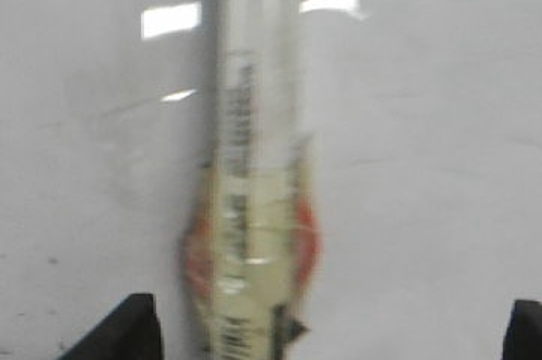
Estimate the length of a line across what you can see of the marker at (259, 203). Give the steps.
True size ≈ 1.8 cm
Opposite edges: (210, 202), (296, 205)
Apparent size = √((296 - 210)² + (205 - 202)²) = 86 px
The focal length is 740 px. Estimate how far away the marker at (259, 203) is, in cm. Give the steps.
Depth = focal length × true size / apparent size = 740 × 1.8 / 86 = 15.5 cm
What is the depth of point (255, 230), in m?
0.153
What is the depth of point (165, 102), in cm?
16.2
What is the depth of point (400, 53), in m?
0.177
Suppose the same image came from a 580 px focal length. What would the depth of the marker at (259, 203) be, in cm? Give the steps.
Depth = focal length × true size / apparent size = 580 × 1.8 / 86 = 12.1 cm
